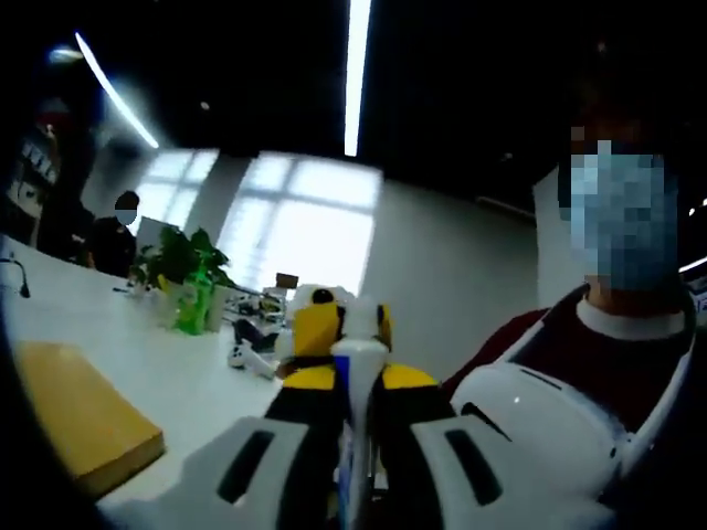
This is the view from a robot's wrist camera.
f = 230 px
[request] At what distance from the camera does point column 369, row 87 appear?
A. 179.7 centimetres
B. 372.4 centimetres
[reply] A
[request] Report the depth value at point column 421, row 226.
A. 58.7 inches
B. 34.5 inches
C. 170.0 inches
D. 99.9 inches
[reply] D
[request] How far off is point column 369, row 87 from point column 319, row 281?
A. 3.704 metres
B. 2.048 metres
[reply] B
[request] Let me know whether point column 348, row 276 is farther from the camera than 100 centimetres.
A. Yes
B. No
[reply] A
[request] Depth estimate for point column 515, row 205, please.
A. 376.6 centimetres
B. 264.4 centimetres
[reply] B
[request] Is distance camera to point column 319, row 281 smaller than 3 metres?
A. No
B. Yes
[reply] B
